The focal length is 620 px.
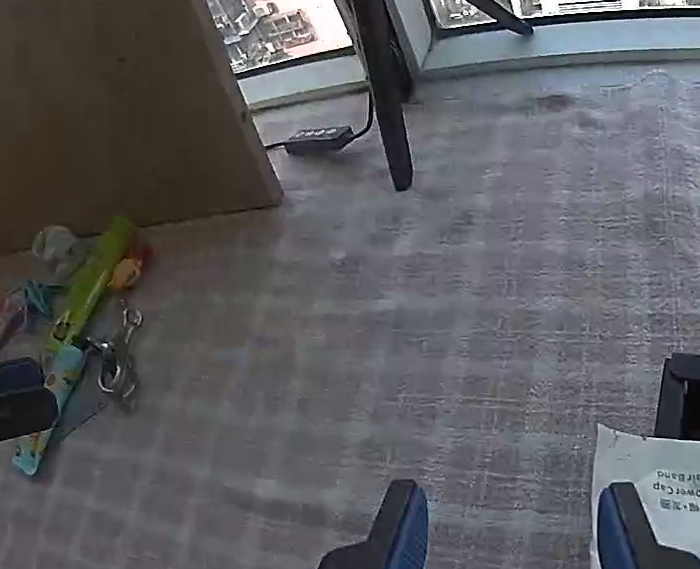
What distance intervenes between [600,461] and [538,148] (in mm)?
256

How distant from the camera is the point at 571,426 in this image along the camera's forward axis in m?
0.270

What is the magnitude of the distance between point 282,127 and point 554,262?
0.298 m

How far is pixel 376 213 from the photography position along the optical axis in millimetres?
418

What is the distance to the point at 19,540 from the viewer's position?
39.0cm

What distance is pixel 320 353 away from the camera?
36.3 cm

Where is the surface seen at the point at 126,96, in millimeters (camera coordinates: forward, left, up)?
(446, 181, 146)

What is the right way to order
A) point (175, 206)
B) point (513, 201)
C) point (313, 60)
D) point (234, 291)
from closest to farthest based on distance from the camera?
point (513, 201) < point (234, 291) < point (175, 206) < point (313, 60)

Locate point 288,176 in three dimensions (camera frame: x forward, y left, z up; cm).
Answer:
(48.9, 5.1, 8.6)

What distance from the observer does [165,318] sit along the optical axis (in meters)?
0.450

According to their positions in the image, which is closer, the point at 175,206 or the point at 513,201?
the point at 513,201

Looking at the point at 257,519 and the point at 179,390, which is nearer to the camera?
the point at 257,519

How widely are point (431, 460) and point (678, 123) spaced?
266mm

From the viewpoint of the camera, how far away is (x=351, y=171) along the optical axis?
0.457 metres

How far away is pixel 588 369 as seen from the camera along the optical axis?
0.284 m

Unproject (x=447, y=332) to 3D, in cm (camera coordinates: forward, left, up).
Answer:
(33.4, -5.3, -2.6)

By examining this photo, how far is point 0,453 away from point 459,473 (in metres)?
0.405

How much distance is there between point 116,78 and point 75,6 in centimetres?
6.9

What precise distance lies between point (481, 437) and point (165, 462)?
203 millimetres

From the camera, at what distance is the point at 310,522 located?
0.984 feet

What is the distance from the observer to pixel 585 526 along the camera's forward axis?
0.786ft

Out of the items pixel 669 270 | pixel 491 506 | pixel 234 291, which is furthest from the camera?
pixel 234 291

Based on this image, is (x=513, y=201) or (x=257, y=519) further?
(x=513, y=201)
